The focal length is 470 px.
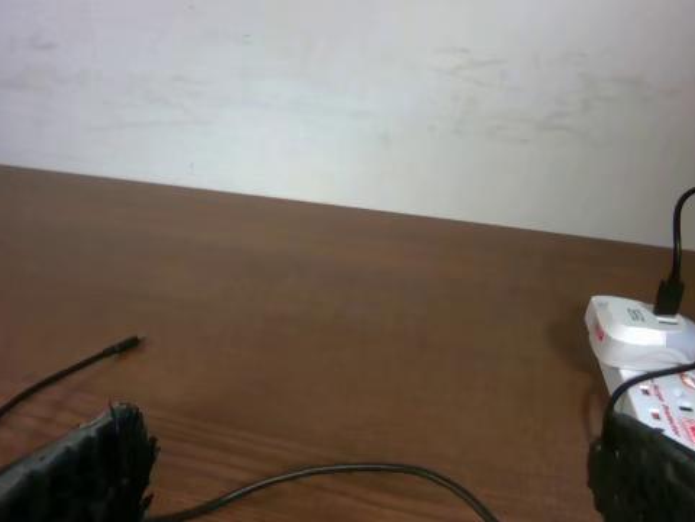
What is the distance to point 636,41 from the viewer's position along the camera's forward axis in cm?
48.4

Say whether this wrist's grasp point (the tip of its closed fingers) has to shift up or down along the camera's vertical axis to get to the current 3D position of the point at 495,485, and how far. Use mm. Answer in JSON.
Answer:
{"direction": "down", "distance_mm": 102}

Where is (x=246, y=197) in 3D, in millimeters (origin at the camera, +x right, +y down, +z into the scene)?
(-138, -87, 662)

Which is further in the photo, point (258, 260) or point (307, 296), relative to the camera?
point (258, 260)

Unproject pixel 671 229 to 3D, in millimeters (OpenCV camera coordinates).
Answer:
(411, -39, 568)

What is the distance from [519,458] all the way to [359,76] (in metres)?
0.453

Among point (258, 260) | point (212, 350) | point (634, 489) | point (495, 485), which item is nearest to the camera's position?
point (634, 489)

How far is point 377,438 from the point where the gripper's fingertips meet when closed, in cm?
23.0

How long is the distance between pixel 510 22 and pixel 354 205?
28.9 cm

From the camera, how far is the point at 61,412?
32.2cm

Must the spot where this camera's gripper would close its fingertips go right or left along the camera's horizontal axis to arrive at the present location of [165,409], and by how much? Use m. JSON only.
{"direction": "left", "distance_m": 0.129}

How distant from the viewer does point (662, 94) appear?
501 mm

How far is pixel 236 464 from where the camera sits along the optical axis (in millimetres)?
289

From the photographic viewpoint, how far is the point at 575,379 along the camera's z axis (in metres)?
0.362

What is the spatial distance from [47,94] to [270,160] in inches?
12.74

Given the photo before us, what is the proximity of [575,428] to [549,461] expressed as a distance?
0.040 metres

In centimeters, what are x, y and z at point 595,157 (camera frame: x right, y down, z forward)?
(30.1, -12.5, 54.8)

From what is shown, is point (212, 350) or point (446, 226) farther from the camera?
point (446, 226)

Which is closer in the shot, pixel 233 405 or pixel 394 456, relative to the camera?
pixel 394 456

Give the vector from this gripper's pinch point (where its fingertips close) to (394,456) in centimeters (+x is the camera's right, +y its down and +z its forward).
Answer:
(2.4, 8.9, 20.2)

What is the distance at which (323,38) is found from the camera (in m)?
0.555

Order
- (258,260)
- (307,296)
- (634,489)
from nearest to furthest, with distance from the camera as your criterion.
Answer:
1. (634,489)
2. (307,296)
3. (258,260)

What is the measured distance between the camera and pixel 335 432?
312 mm

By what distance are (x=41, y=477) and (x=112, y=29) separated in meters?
0.675

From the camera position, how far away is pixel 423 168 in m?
0.601

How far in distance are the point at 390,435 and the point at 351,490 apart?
49 millimetres

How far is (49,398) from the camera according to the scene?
33.2 centimetres
